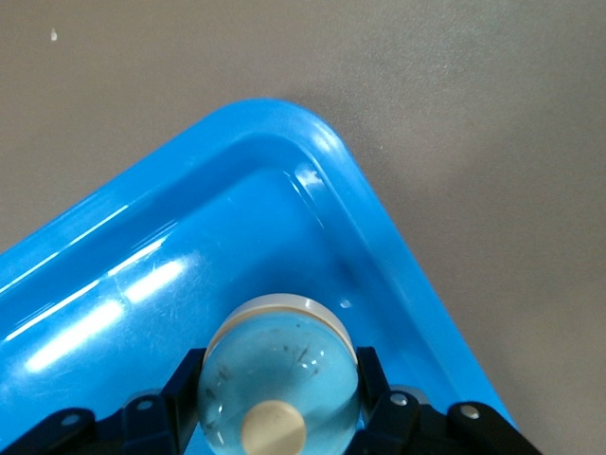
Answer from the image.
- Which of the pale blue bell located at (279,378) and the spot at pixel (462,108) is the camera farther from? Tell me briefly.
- I think the spot at pixel (462,108).
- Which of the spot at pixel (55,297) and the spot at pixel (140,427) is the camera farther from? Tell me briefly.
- I think the spot at pixel (55,297).
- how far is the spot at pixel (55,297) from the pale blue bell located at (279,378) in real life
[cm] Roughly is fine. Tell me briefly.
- About 12 cm, straight-line.
